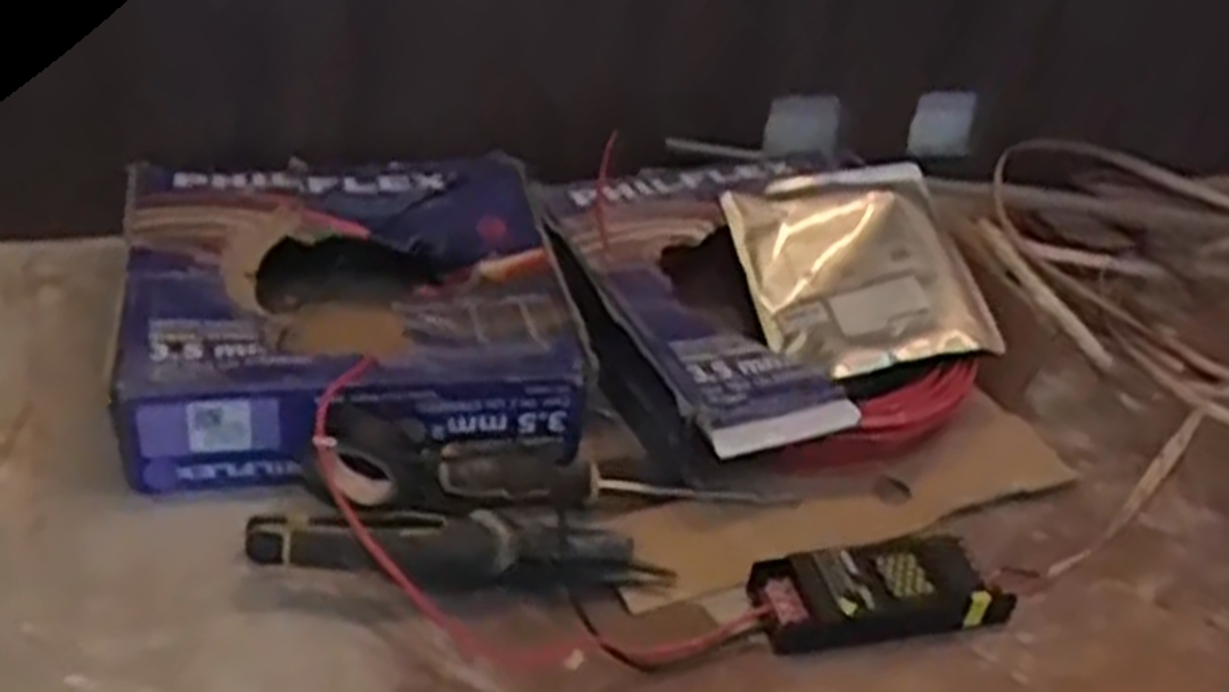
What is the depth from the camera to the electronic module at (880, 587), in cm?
71.6
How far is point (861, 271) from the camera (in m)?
0.88
